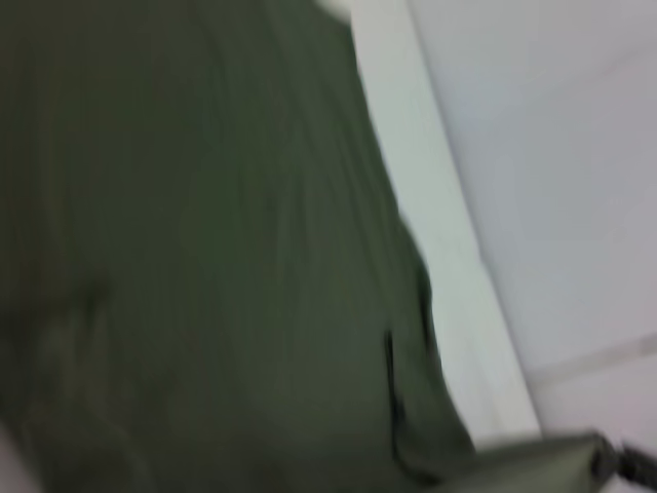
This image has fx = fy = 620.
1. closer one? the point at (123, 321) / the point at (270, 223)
The point at (123, 321).
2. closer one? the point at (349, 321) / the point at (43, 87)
The point at (43, 87).
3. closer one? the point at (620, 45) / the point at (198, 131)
The point at (198, 131).
